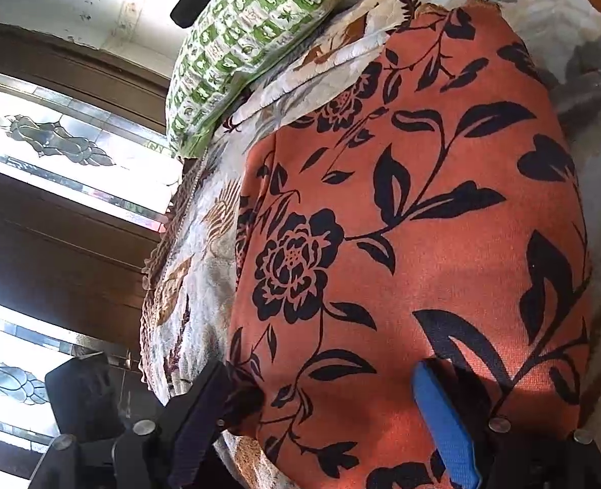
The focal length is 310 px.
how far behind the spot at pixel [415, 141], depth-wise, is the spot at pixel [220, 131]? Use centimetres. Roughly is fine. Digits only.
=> 48
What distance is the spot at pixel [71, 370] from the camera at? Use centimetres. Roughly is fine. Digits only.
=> 16
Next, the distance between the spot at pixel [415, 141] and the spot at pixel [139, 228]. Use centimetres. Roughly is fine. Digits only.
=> 103
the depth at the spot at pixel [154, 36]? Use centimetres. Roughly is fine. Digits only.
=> 91
